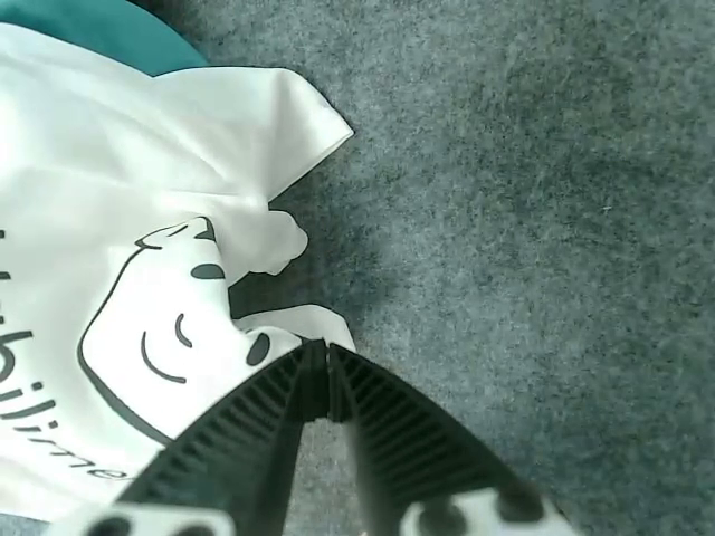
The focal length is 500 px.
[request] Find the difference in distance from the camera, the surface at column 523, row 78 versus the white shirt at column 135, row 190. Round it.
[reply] It's 6 centimeters deeper.
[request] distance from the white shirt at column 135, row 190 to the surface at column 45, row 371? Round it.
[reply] Estimated: 6 centimeters.
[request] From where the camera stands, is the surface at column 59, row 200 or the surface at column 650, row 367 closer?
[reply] It's the surface at column 59, row 200.
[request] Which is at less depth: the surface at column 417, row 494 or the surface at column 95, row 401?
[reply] The surface at column 417, row 494, it seems.
